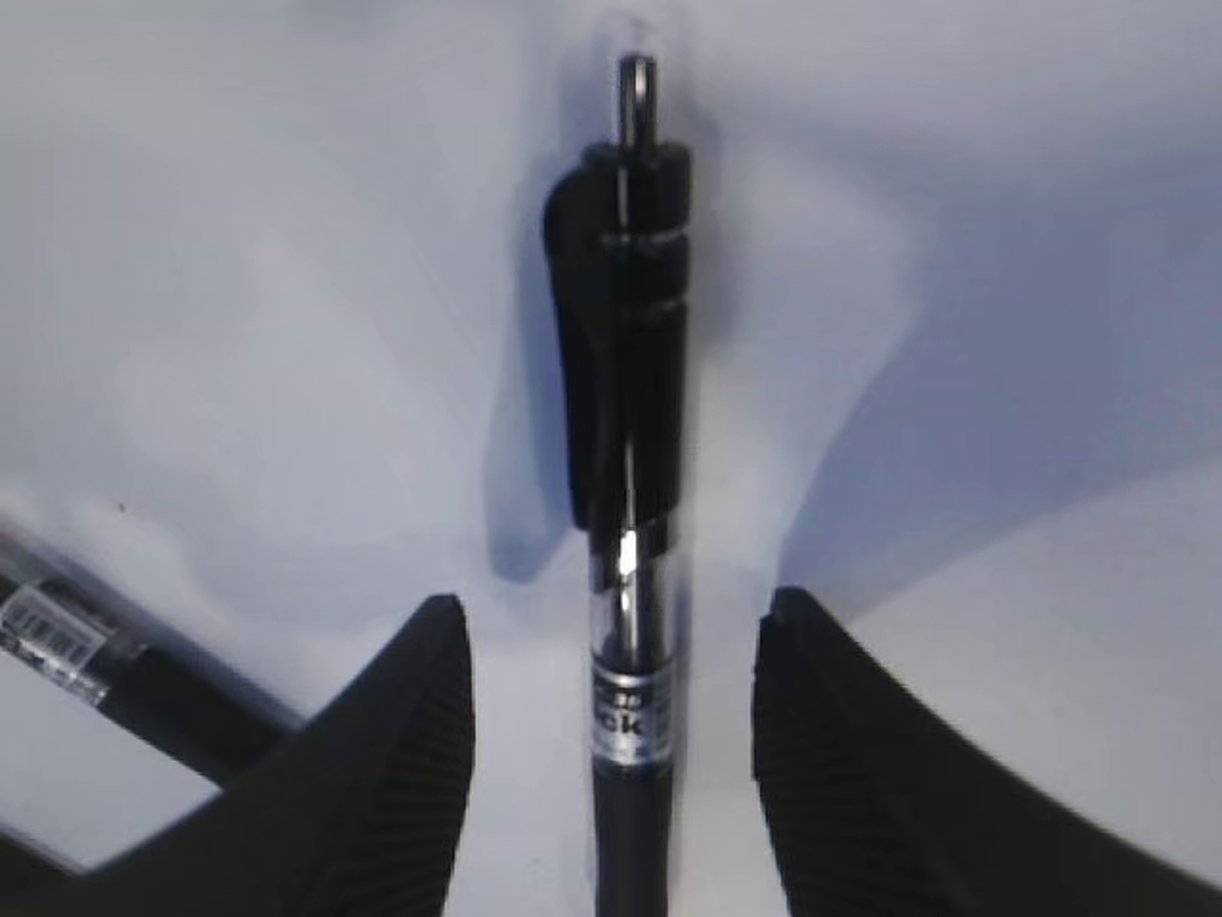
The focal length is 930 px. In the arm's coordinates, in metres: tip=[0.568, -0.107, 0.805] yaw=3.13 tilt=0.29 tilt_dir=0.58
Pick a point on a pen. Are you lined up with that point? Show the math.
Pen: pixel (617, 211)
Going straight down, the gripper lands at: (605, 618)
Offset right in the image ≈ 0.000 m
Offset up in the image ≈ 0.054 m
Image right, in the arm's axes = (cos(yaw), sin(yaw)) = (cos(3.13), sin(3.13)) = (-1.000, 0.012)
Image up, in the arm's axes = (-sin(yaw), cos(yaw)) = (-0.012, -1.000)
Move = offset right × image right + offset up × image up = 0.000 × (-1.000, 0.012) + 0.054 × (-0.012, -1.000) = (-0.001, -0.054) m
Target = tip + move = (0.568, -0.107) + (-0.001, -0.054) = (0.567, -0.161) m
Length of the move = √((-0.001)² + (-0.054)²) = 0.054 m
Lined up (within 0.02 m)? 0.054 ≥ 0.02, so no
